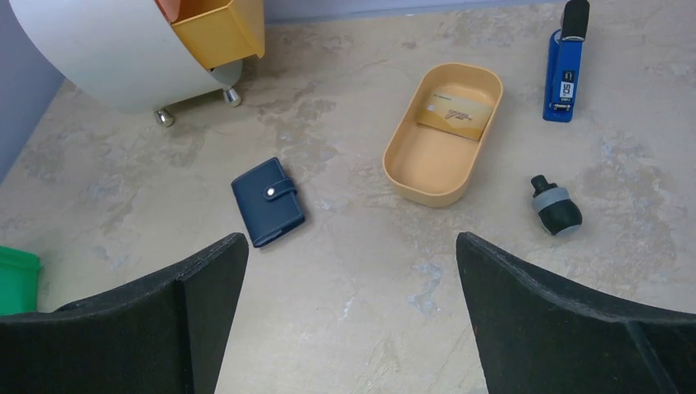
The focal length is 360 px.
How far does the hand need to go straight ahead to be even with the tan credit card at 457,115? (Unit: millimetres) Approx. 296 millimetres
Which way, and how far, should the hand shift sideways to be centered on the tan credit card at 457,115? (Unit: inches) 5.3 inches right
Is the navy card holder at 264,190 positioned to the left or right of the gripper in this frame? Left
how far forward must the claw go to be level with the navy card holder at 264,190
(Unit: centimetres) Approx. 22.1 centimetres
